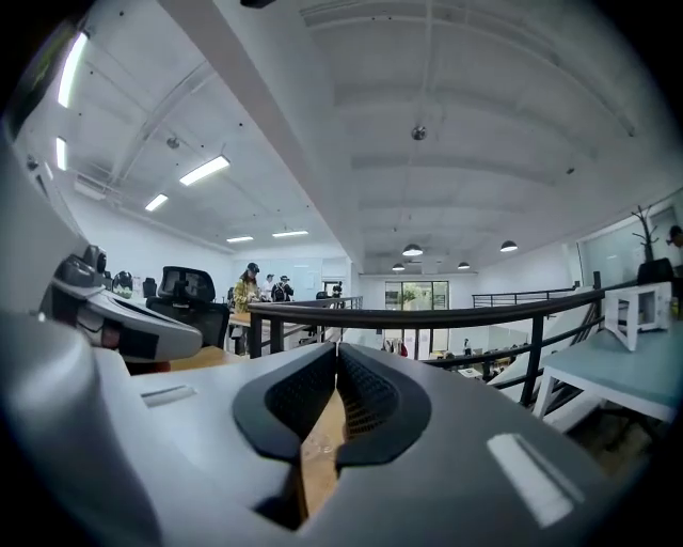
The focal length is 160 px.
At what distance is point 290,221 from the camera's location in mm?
5813

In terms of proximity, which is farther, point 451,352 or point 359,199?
point 451,352

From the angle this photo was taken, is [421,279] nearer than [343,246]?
No

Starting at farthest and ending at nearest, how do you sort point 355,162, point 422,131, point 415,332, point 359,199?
point 415,332 → point 359,199 → point 355,162 → point 422,131

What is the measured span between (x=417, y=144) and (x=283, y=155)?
2.758 metres

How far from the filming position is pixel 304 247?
614.2 cm

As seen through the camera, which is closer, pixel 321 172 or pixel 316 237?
pixel 321 172

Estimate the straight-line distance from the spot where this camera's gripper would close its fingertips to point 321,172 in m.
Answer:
1.849

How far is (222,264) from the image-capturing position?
597.2cm

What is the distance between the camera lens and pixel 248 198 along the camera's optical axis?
13.848 ft

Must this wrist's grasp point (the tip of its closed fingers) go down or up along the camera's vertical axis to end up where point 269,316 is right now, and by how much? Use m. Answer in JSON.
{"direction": "down", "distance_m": 0.202}

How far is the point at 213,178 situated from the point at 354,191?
375.9cm

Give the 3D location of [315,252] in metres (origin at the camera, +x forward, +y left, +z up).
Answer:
(6.084, 0.999, 0.604)

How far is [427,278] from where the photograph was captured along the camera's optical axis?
6.562 metres

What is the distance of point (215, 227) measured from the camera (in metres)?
5.590

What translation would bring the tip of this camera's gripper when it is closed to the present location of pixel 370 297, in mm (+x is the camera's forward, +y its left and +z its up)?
(6790, -1284, -1214)

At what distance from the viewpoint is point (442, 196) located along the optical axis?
386.9cm

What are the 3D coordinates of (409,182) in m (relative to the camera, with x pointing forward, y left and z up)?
(3.573, -1.688, 2.151)

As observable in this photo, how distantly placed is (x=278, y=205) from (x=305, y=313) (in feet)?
16.578

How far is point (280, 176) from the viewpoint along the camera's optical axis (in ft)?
11.586

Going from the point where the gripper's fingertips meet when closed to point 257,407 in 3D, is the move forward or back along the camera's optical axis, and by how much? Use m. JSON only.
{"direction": "back", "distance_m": 0.070}

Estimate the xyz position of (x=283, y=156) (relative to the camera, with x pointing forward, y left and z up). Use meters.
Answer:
(1.148, 0.486, 0.935)

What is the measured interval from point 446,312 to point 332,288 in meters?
5.404

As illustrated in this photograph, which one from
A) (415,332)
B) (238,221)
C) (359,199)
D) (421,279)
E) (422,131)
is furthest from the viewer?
(415,332)

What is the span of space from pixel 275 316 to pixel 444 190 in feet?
15.799

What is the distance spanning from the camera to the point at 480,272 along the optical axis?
6.094 m

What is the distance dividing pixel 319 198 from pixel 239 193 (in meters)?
3.734
